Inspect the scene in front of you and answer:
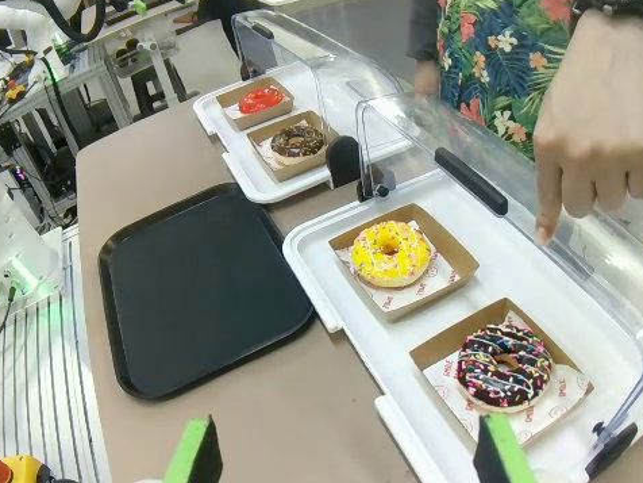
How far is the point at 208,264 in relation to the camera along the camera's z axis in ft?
2.180

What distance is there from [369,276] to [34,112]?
259.0cm

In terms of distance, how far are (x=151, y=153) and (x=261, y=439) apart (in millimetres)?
670

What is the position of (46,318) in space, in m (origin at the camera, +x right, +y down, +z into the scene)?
(-0.548, 0.145, 0.856)

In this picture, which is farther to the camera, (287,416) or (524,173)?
(287,416)

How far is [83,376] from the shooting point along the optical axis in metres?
0.742

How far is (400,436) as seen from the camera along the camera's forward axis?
16.10 inches

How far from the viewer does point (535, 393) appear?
0.401 meters

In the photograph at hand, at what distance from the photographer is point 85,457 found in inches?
24.64

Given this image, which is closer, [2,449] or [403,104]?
[403,104]

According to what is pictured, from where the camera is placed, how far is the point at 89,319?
631 mm

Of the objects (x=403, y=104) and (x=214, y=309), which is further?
(x=214, y=309)

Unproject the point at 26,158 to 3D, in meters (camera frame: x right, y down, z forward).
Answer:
(-1.488, -0.439, 2.135)

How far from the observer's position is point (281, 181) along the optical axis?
2.492ft

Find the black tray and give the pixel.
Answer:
[199, 286]

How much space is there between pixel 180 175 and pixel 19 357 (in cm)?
47.7

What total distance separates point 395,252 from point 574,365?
0.250 m

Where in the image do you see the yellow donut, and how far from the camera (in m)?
(389, 252), 0.584 m

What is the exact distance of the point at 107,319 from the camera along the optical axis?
61.3 centimetres
